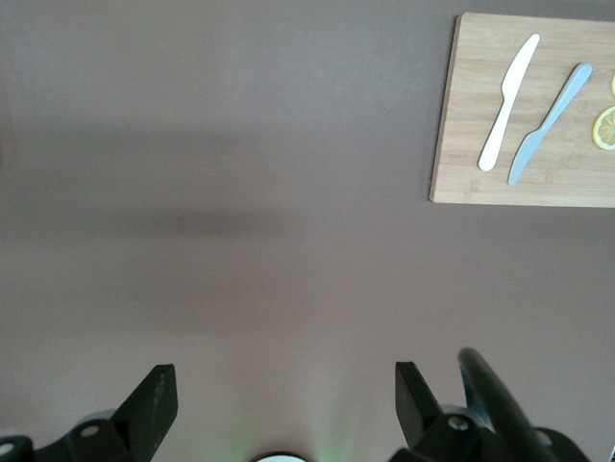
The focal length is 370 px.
Tell me the distance from the viewpoint to the spot at pixel <125, 442>. Answer in cm. -> 11.3cm
distance camera the spot at pixel <277, 101>
Answer in cm. -> 47.6cm
How far is the spot at pixel <277, 101> away from the spot at pixel <125, 442> in cm? -> 43.1cm
